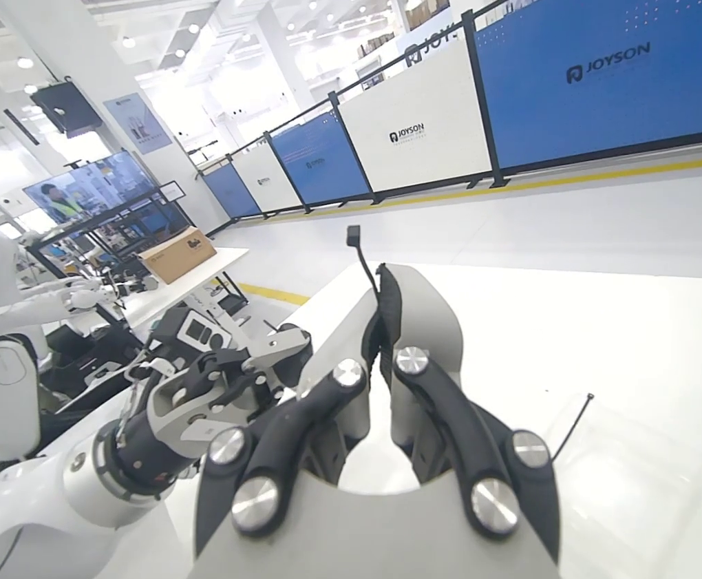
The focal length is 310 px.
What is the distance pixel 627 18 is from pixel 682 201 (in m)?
0.91

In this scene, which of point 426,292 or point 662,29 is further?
point 662,29

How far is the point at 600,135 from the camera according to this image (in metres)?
1.58

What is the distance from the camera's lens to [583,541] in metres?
0.21

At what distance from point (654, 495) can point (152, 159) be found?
205.57 inches

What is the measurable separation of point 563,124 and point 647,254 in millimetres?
1071

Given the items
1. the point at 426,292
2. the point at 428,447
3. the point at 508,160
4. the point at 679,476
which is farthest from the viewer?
the point at 508,160

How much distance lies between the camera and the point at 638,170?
1.49 m

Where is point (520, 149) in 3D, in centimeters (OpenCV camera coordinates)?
(118.6, -98.1, 194.1)

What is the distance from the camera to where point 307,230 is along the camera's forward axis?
135.42 inches

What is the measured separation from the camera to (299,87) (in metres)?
4.74

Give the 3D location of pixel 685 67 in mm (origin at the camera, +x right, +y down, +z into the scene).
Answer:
(1577, -1049, 1182)

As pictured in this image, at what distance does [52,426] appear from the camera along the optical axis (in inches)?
63.14

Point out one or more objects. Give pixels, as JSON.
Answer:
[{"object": "black zip tie", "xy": [361, 259]}, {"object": "clear plastic sheet", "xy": [631, 480]}]

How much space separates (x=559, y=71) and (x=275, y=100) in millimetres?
4371

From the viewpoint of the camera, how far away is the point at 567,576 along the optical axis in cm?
20.5

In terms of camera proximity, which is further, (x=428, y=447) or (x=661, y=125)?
(x=661, y=125)

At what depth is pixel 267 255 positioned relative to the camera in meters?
3.40
